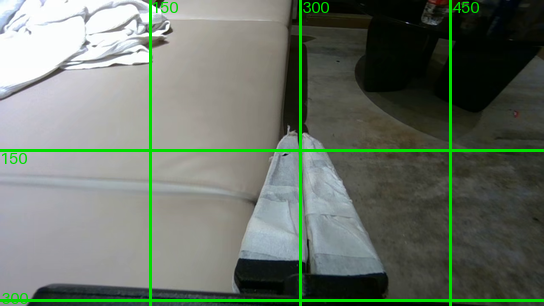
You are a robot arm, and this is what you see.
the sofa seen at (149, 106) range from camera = 53.4 cm
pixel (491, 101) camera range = 125.0 cm
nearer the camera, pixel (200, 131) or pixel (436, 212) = pixel (200, 131)
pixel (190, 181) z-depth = 40.8 cm
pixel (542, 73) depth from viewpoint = 160.0 cm
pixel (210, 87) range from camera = 58.7 cm
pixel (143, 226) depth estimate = 35.4 cm
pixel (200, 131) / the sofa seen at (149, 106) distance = 13.2 cm
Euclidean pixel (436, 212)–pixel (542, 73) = 142.8 cm
